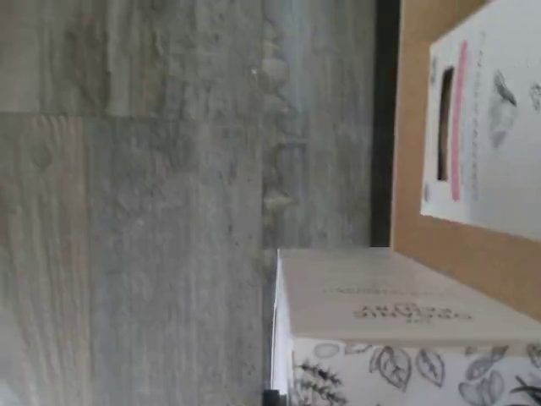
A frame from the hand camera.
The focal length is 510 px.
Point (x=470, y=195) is 0.151m above the floor.
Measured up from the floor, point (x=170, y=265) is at 0.000m.
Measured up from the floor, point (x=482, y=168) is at 0.167m.
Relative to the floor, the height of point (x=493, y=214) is 0.177m.
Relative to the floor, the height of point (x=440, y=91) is 0.101m.
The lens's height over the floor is 0.430m.
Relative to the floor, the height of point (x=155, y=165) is 0.000m.
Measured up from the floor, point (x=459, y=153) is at 0.137m.
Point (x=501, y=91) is 0.185m above the floor.
